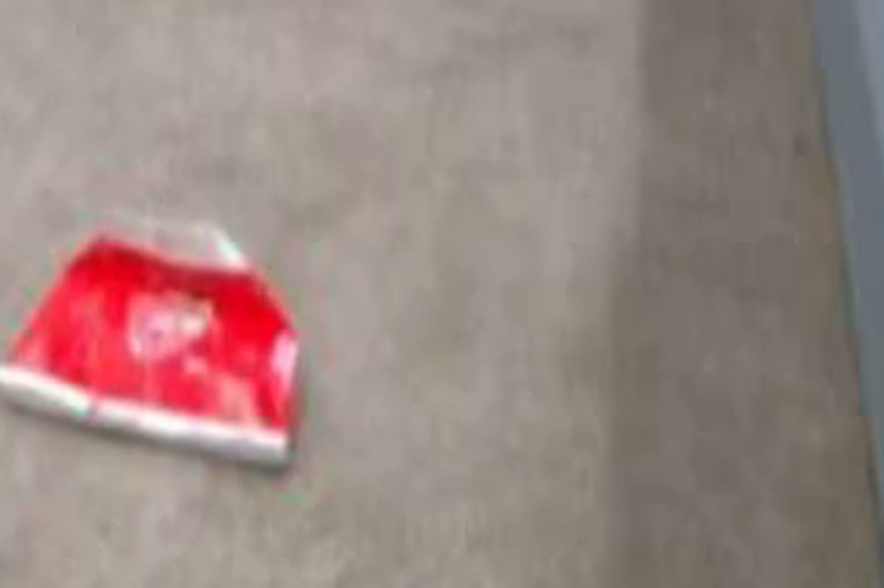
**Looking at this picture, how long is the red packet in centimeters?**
15.1 centimetres

